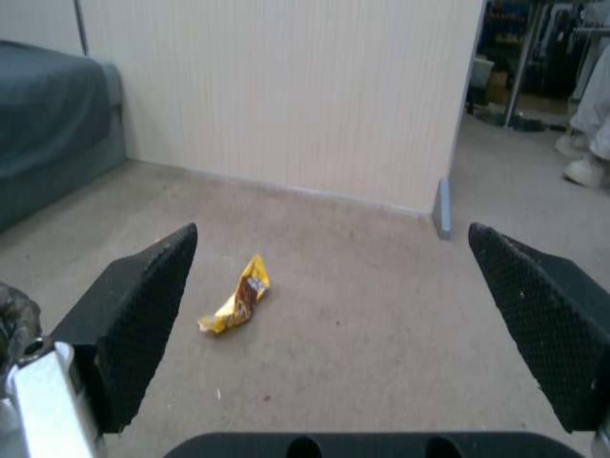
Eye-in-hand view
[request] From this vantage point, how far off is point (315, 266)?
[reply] 819 mm
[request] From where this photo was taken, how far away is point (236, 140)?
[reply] 1162 mm
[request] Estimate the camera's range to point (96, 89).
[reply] 1030 mm
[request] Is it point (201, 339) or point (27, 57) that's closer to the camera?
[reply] point (201, 339)
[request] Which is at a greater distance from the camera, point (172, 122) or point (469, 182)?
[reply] point (469, 182)
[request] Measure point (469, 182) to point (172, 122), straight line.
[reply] 1295 mm
